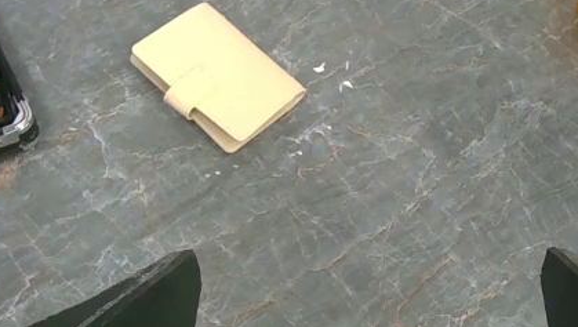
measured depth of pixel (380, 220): 42.8 centimetres
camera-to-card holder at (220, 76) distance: 43.8 centimetres
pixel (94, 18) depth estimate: 47.4 centimetres
